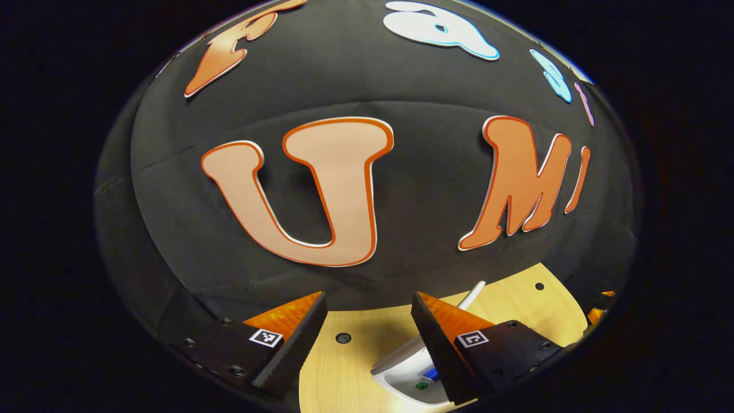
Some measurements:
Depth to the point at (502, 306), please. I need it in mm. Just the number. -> 510
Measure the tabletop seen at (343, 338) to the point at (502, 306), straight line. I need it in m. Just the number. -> 0.66
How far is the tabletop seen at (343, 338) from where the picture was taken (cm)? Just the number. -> 54
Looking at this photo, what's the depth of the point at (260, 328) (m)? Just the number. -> 0.07
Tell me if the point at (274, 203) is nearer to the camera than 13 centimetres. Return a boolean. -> False
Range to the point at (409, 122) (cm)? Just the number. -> 23
